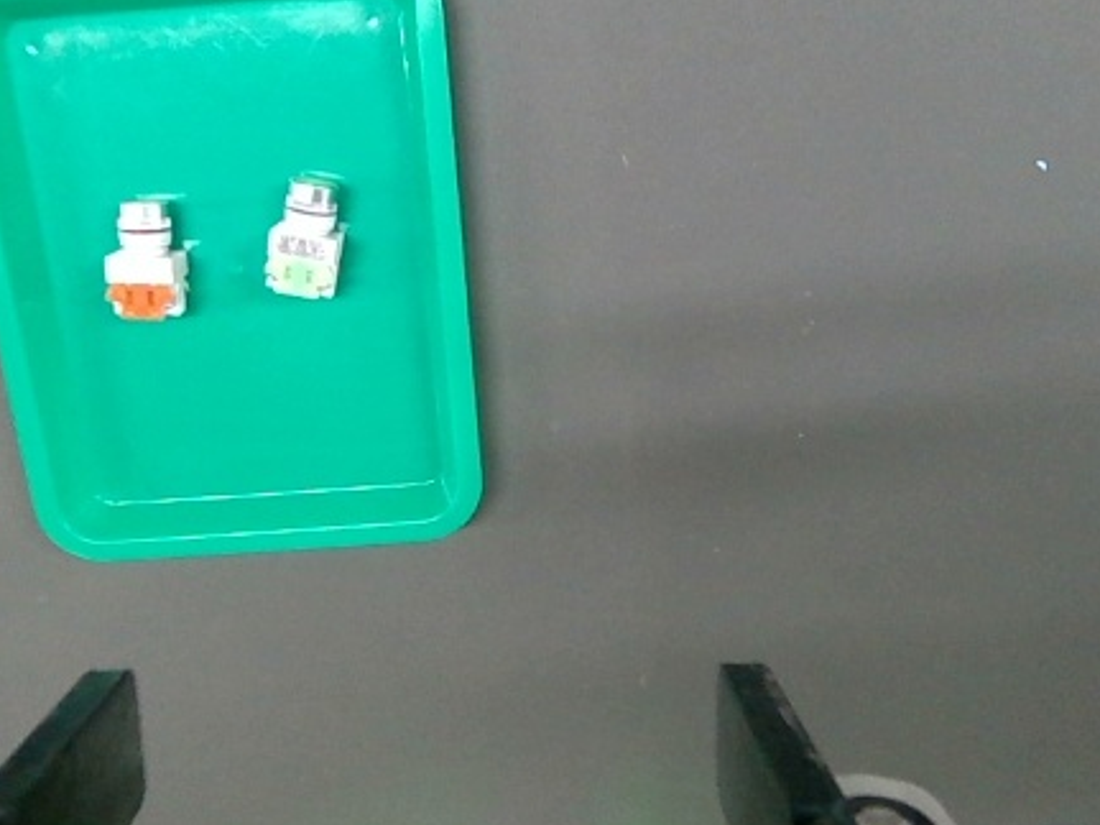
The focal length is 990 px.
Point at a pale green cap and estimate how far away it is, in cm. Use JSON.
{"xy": [310, 236], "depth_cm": 53.4}
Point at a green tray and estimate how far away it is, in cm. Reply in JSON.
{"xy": [233, 425], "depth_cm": 59.3}
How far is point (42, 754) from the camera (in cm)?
12.3
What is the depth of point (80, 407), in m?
0.59
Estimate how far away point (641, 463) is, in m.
0.60
